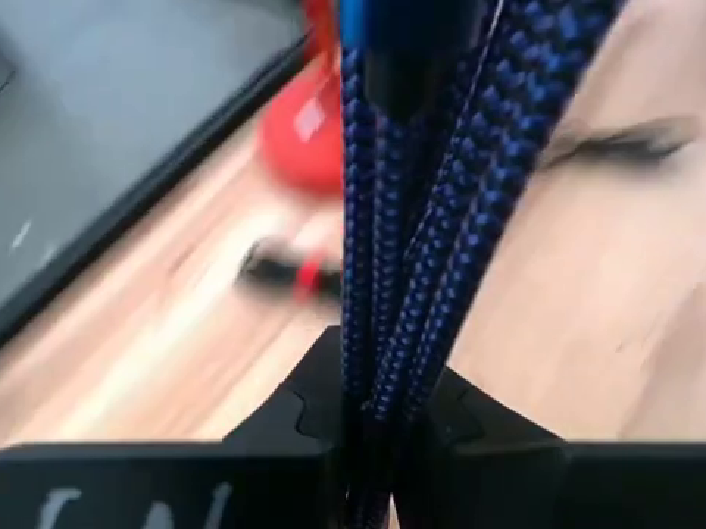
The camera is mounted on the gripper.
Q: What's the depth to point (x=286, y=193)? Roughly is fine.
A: 16 inches or so.
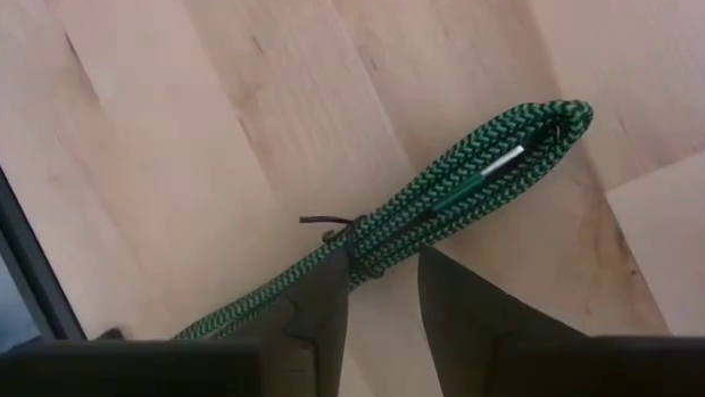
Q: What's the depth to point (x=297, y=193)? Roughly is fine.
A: 5 inches or so.
